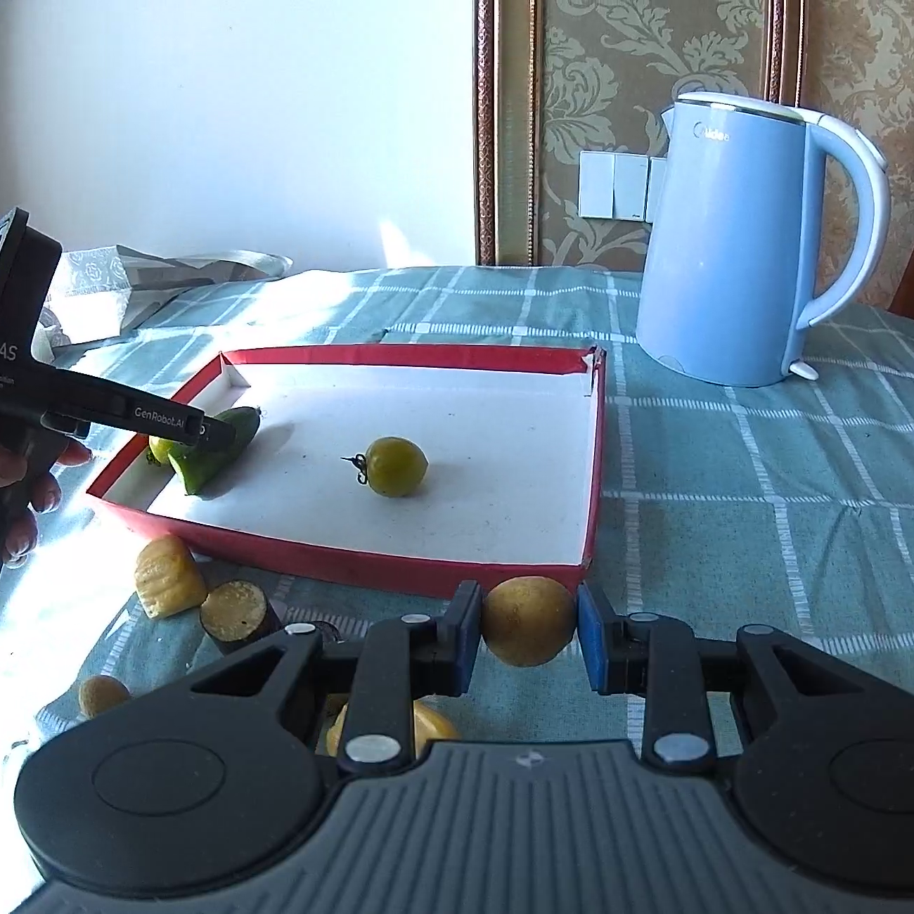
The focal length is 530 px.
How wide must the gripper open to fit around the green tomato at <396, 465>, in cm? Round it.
4cm.
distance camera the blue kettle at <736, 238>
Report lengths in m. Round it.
0.35m.
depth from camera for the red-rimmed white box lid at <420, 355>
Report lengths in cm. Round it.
37cm.
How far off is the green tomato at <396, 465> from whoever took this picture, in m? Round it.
0.28m.
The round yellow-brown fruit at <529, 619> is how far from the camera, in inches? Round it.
5in.
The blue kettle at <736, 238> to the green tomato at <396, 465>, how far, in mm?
292mm.
